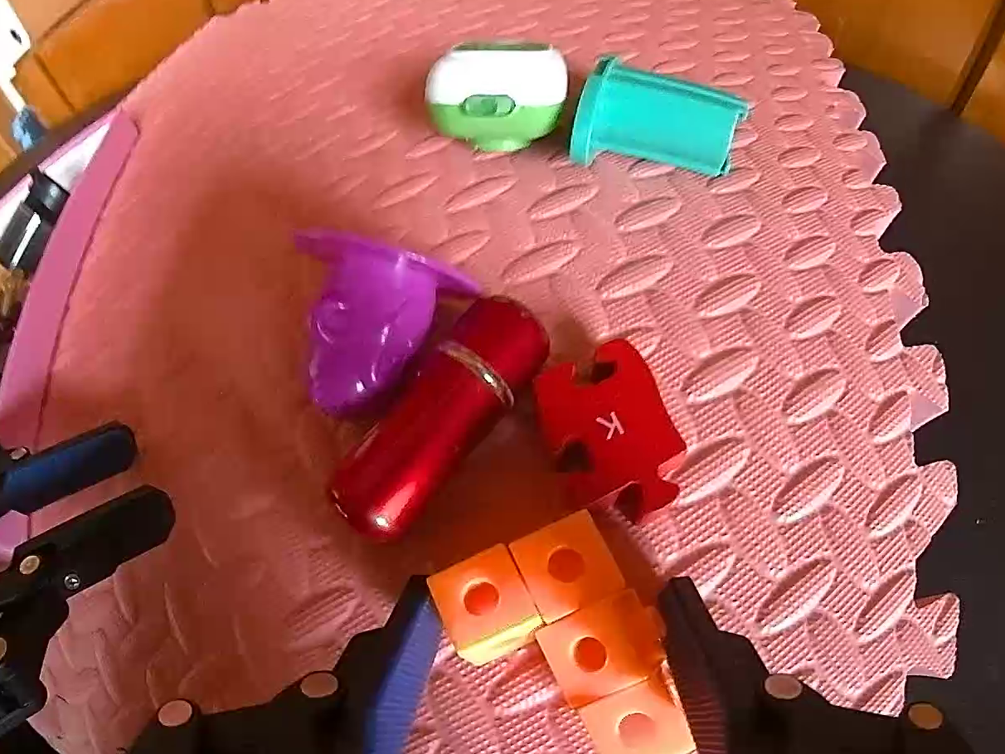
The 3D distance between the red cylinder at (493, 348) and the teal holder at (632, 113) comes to 11 centimeters.
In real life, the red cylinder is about 7 centimeters long.
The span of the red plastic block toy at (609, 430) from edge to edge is 3 centimeters.
